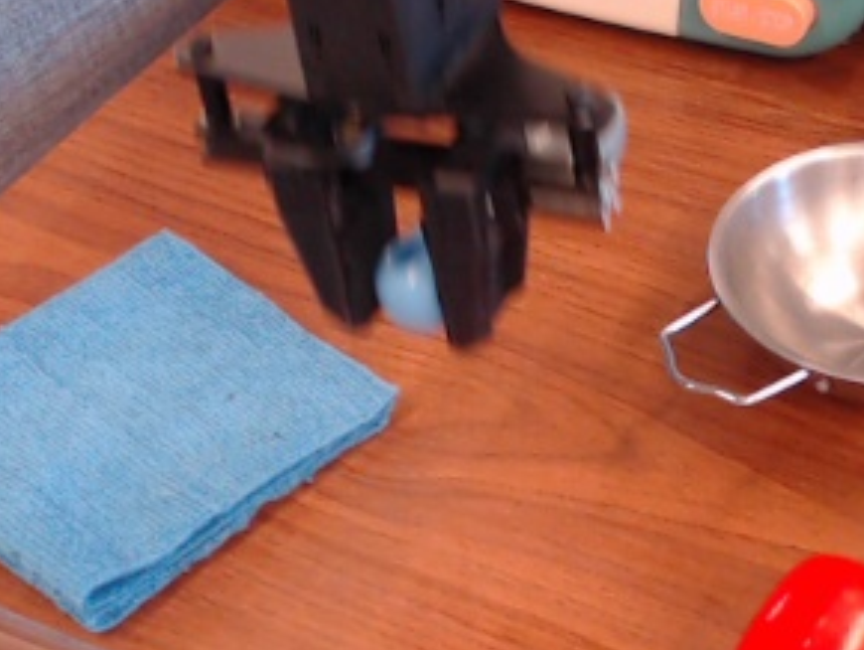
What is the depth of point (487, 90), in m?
0.382
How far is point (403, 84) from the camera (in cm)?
37.8
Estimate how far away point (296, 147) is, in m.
0.399
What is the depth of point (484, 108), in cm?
37.9
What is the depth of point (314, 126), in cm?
40.3
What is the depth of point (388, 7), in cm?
36.6
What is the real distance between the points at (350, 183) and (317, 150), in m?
0.015
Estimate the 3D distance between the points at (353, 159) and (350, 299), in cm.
3.6
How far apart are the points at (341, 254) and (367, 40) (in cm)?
6.1
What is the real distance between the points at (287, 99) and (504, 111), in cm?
5.8
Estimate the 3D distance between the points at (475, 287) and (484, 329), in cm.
1.3
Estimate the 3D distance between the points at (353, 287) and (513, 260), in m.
0.038
